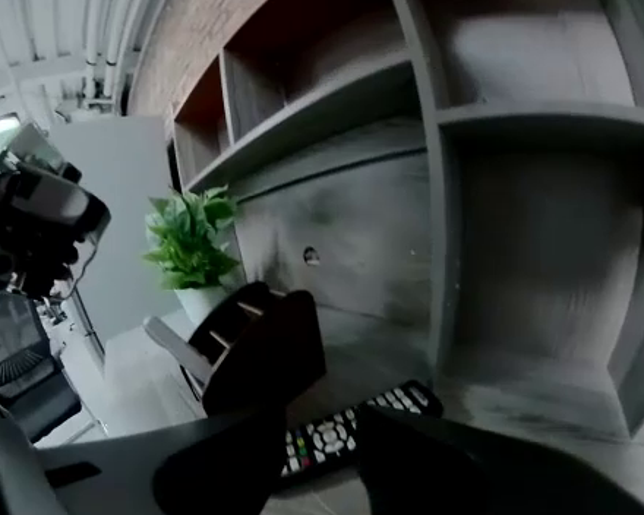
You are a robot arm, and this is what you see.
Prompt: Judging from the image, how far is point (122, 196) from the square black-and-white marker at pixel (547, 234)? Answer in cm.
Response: not in the image

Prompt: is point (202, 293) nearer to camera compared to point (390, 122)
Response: no

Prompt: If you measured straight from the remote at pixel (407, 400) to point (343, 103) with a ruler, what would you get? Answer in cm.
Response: 33.5

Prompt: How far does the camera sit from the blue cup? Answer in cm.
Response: no blue cup in this image

